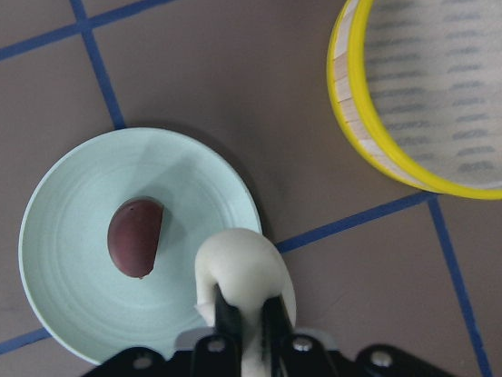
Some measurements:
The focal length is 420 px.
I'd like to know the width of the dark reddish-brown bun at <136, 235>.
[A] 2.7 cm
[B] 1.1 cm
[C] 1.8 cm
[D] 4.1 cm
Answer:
[D]
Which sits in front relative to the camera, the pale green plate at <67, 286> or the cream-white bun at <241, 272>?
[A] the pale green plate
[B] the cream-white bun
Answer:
[B]
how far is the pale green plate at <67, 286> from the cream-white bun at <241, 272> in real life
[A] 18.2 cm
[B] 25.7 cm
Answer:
[B]
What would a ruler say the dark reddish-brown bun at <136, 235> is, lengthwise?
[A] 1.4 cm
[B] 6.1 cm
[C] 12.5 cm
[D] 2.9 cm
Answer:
[B]
